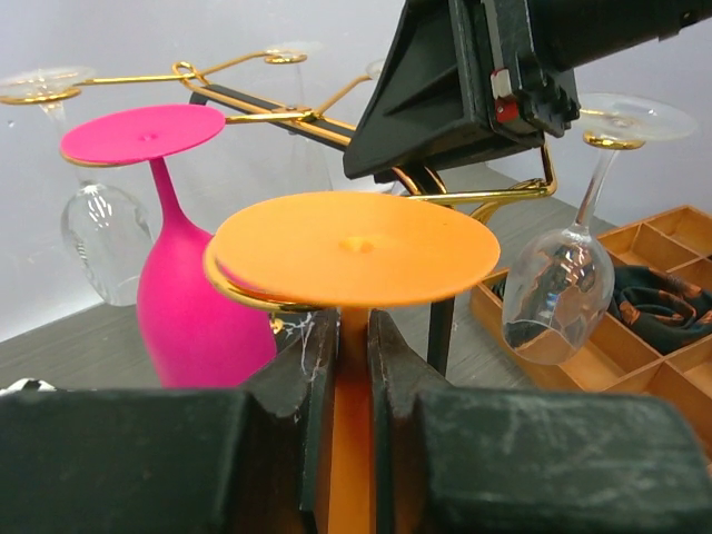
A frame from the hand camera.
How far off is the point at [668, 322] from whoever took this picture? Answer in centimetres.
41.8 centimetres
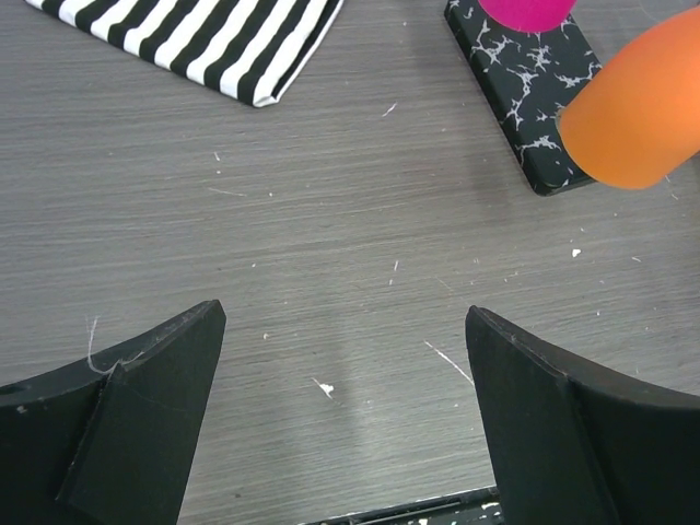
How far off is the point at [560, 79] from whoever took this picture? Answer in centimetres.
46.8 centimetres
